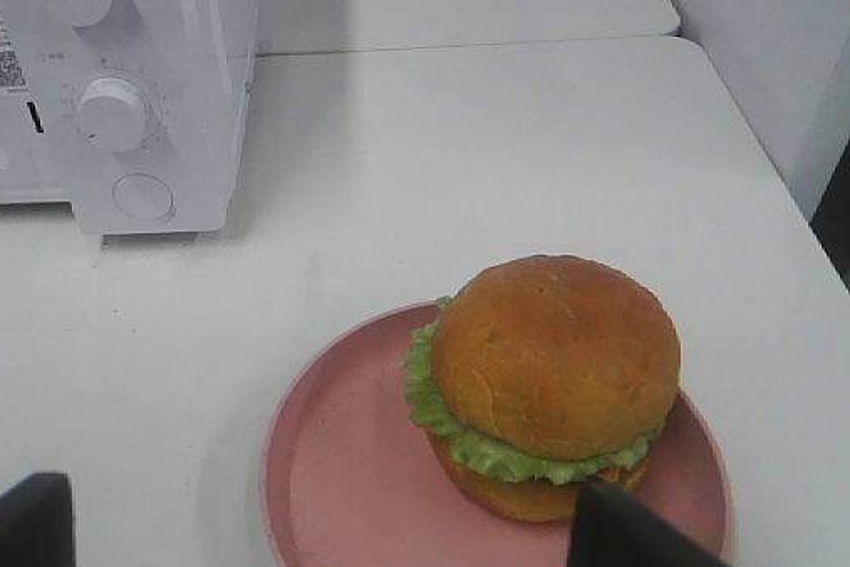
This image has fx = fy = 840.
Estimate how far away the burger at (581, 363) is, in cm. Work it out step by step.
Actual span ≈ 11.6 cm
Opposite edges: (438, 457), (664, 310)
Span in pixels = sqrt((664 - 438)^2 + (457 - 310)^2) = 270 px
Distance from the camera = focal length * actual span / span in pixels = 840 * 11.6 / 270 = 36.1 cm
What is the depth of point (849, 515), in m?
0.381
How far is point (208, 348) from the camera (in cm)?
47.9
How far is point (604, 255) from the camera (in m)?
0.506
